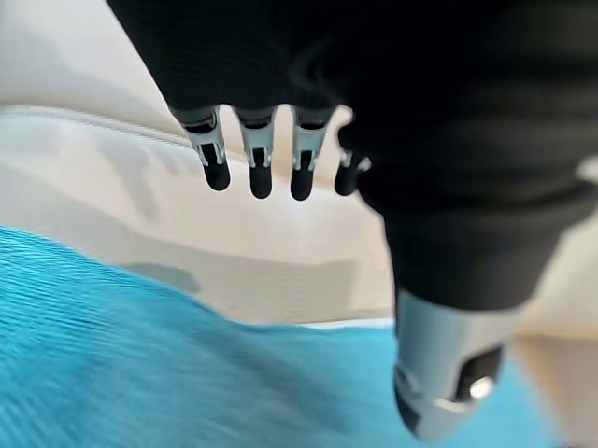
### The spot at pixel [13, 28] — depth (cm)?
21.6 centimeters.

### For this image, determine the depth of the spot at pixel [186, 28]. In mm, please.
62 millimeters.

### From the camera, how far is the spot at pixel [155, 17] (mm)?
60 millimeters.

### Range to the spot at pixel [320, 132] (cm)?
14.0 centimeters.

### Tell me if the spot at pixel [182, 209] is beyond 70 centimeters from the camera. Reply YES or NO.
NO.

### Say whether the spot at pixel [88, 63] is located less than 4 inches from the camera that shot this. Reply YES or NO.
NO.

